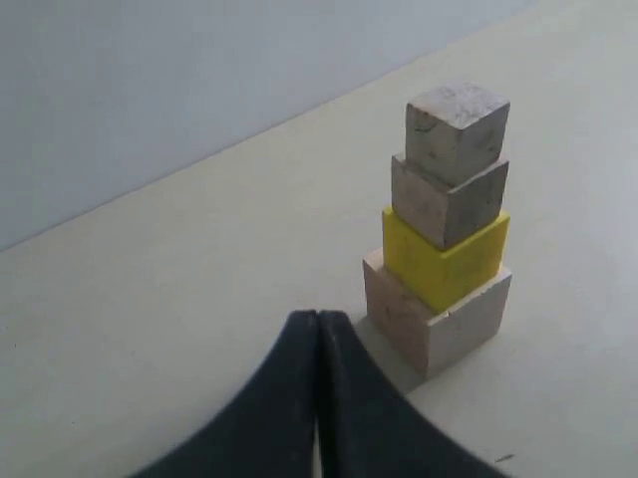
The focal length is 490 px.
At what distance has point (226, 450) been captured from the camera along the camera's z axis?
63mm

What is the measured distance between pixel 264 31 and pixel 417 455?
1.958ft

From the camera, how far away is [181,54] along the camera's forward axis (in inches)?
21.89

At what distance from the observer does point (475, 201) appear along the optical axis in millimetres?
291

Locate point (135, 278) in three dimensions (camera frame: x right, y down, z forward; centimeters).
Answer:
(-19.0, 6.5, 51.5)

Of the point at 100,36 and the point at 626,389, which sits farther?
the point at 100,36

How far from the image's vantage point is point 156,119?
0.58 metres

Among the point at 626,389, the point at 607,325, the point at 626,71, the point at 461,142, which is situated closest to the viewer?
the point at 461,142

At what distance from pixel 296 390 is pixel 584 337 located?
40.0 centimetres

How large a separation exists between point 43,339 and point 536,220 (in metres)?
0.50

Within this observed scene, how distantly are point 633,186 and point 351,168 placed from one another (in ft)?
0.99

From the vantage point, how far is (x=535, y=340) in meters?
0.41

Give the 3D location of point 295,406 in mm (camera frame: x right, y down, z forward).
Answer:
(-3, 29, 76)

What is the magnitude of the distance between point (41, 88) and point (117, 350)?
0.27 m

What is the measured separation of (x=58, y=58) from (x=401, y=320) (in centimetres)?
41.3

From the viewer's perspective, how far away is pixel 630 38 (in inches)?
28.83

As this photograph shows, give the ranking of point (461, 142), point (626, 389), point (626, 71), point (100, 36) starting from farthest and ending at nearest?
point (626, 71) → point (100, 36) → point (626, 389) → point (461, 142)

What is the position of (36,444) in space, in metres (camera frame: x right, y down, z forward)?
(-0.225, 0.184, 0.398)

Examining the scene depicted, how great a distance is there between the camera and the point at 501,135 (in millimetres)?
272

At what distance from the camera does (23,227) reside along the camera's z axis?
572mm

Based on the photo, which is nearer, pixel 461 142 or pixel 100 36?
pixel 461 142

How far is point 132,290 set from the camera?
0.50m

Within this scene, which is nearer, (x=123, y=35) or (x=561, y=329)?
(x=561, y=329)
